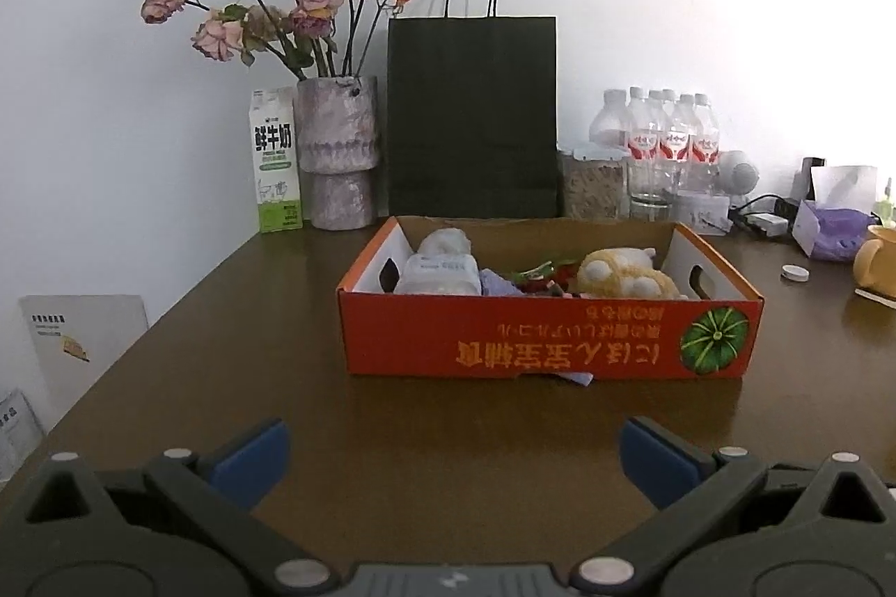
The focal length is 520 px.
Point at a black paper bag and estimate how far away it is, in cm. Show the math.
Position in the image: (469, 86)
Edge pixels: (388, 116), (555, 116)
Span in pixels = 555 - 388 = 167 px
True span ≈ 25.1 cm
Distance = focal length * true span / span in pixels = 520 * 25.1 / 167 = 78.2 cm
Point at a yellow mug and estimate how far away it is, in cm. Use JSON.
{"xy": [887, 262], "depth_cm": 51.8}
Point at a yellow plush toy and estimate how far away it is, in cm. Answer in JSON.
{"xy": [608, 271], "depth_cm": 47.5}
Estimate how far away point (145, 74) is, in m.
0.814
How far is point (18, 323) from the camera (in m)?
1.017
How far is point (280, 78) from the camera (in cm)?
82.8
